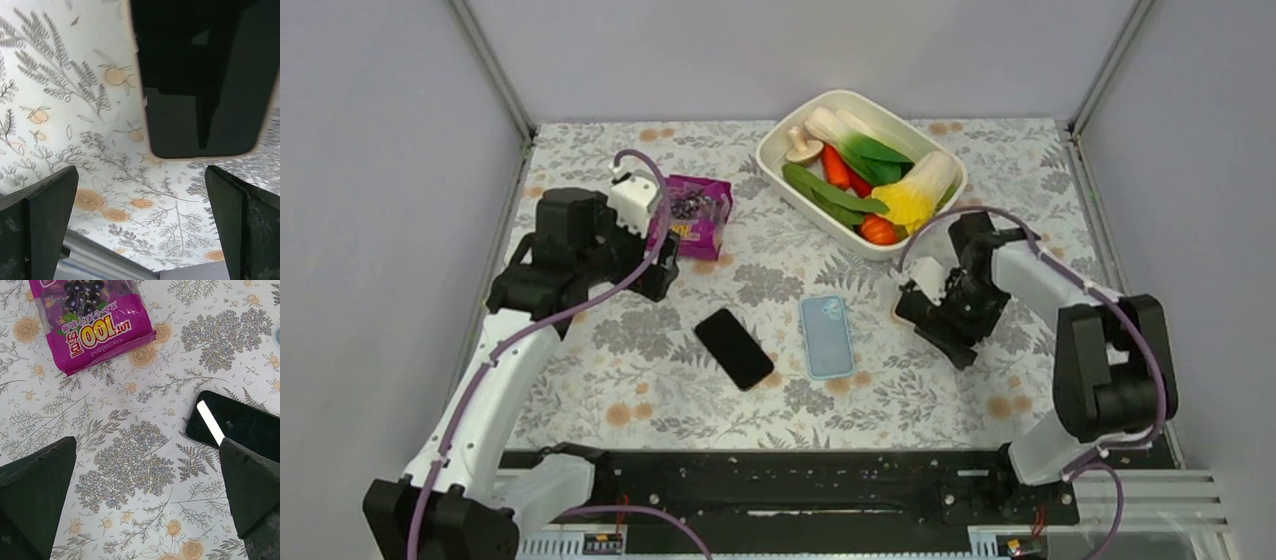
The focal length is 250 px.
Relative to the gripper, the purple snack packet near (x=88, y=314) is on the left.
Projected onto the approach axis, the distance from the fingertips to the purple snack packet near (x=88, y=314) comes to 191 millimetres.
